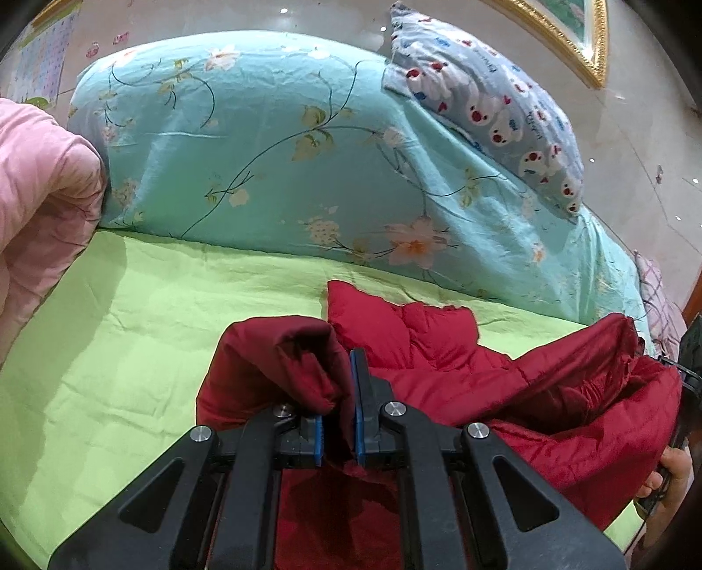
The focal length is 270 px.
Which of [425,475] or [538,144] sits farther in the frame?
[538,144]

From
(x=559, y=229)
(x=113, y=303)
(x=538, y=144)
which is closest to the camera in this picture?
(x=113, y=303)

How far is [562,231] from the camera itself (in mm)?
497

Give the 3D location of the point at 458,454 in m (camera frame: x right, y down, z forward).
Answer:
(0.034, 0.049, 0.062)

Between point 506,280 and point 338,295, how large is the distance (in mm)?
376

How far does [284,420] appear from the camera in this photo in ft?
0.245

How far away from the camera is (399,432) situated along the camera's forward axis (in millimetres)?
70

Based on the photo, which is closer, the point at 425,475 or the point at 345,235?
the point at 425,475

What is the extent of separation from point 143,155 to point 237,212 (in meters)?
0.200

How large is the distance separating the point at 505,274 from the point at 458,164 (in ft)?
0.861

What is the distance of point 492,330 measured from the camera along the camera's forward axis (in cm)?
50.3

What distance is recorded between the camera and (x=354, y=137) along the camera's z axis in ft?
1.137

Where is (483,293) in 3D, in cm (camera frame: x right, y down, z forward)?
(30.0, 1.7, 51.7)

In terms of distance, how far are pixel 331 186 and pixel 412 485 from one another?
38.8 centimetres

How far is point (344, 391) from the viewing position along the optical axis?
3.35 inches

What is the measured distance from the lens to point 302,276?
0.442 metres

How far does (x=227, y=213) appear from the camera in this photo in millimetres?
394
